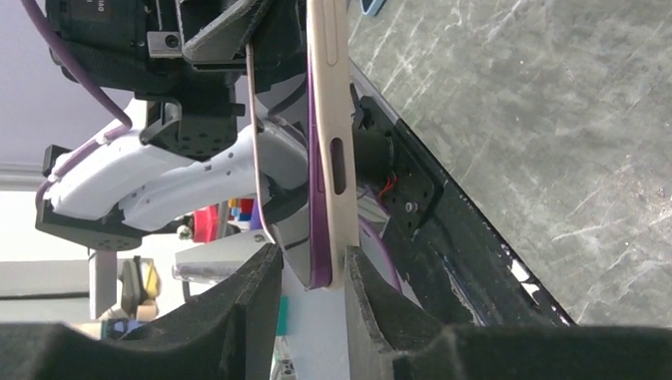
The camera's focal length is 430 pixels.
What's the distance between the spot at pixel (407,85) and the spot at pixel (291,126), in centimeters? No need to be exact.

Best guess: 15 cm.

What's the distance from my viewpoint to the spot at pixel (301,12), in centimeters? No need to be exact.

About 16 cm from the camera.

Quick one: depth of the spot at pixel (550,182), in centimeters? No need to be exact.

It's about 31 cm away.

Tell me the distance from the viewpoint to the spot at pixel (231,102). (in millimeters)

322 mm, roughly.

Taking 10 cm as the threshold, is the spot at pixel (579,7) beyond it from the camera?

yes

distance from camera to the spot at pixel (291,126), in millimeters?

Looks like 421 mm.

